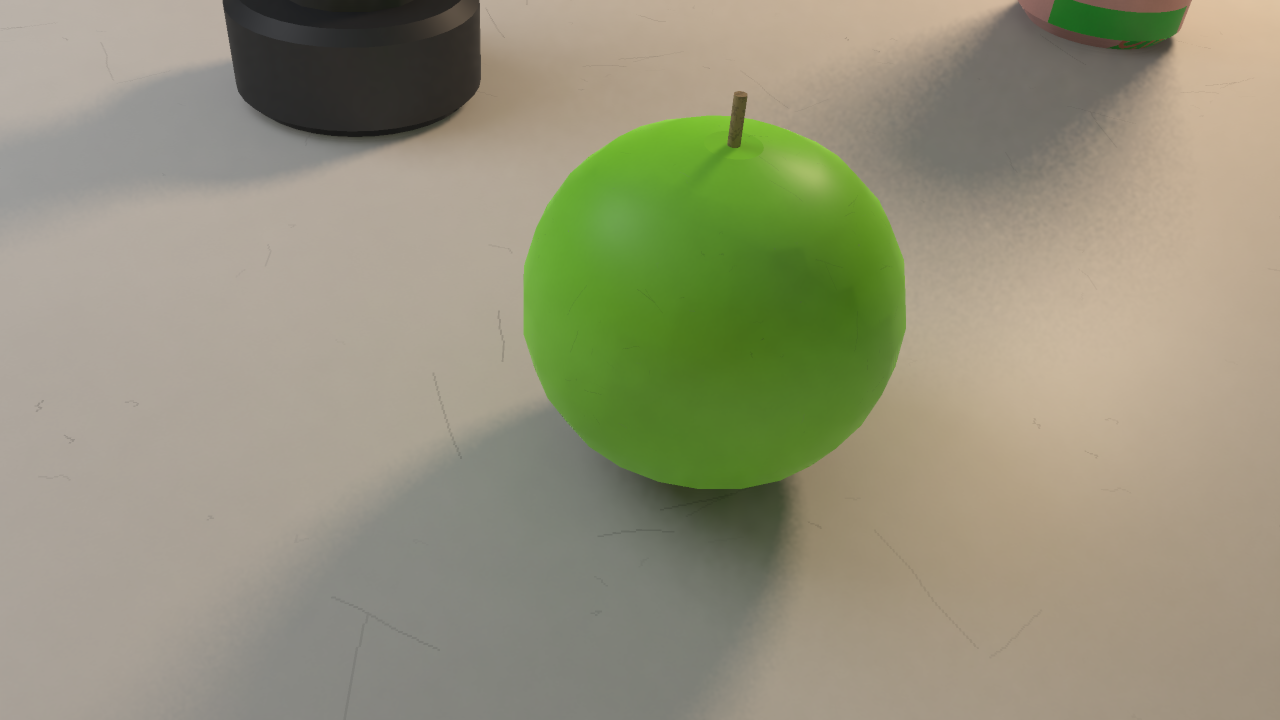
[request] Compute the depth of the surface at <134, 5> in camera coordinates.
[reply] The depth is 41.5 centimetres.
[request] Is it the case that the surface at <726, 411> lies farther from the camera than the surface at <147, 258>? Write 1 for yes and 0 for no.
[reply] 0
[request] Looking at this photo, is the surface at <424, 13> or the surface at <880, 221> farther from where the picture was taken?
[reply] The surface at <424, 13> is further.
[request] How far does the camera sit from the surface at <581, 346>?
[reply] Estimated at 20.2 centimetres.
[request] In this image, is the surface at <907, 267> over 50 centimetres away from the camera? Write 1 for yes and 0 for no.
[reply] 0
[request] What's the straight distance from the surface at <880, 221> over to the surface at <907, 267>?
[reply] They're about 10.4 centimetres apart.
